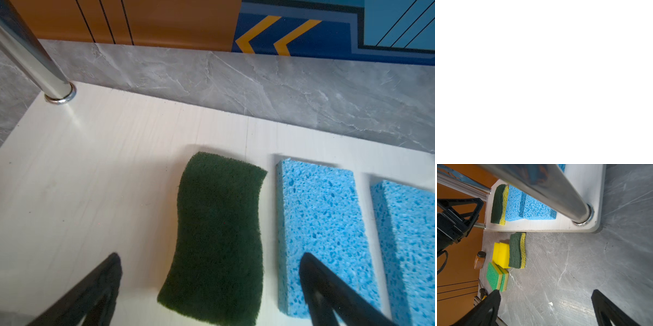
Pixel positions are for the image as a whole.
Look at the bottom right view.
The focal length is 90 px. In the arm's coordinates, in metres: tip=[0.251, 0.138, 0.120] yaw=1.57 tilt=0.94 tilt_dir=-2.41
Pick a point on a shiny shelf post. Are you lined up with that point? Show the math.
Shiny shelf post: at (553, 192)
Where the gripper would land if lowered vertically: (584, 278)
Error right in the picture ≈ 0.030 m, after correcting for the viewing angle (in raw pixels, the point is left of the landing spot)
Error up in the picture ≈ 0.081 m
Picture right, in the arm's axes = (cos(yaw), sin(yaw)) = (cos(1.57), sin(1.57)) = (0.001, 1.000)
Picture up, in the arm's axes = (-sin(yaw), cos(yaw)) = (-1.000, 0.001)
Move = error right × picture right + error up × picture up = 0.030 × (0.001, 1.000) + 0.081 × (-1.000, 0.001) = (-0.081, 0.030) m
New position = tip + move = (0.251, 0.138) + (-0.081, 0.030) = (0.170, 0.168) m
Distance to move = √((-0.081)² + 0.030²) = 0.086 m
Lined up (within 0.02 m)? 0.086 ≥ 0.02, so no
